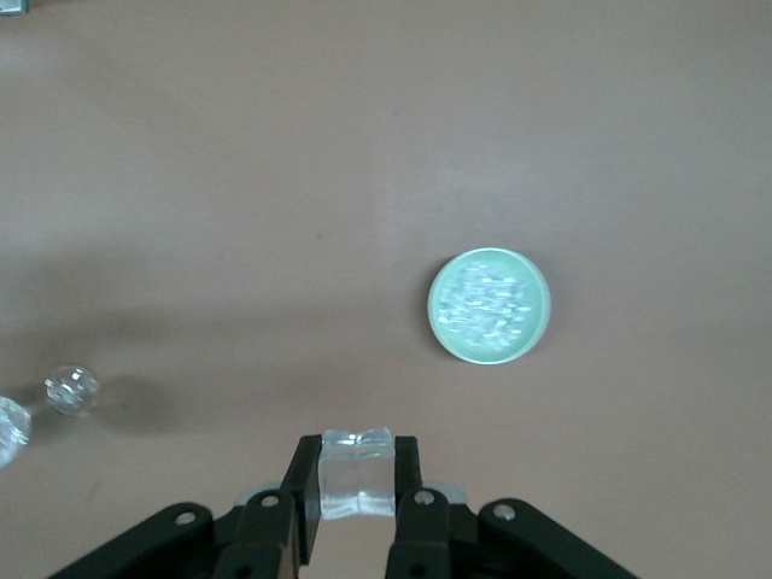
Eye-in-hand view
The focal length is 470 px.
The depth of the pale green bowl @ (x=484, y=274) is 56.0 cm.
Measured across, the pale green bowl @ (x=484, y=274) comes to 14.0 cm.
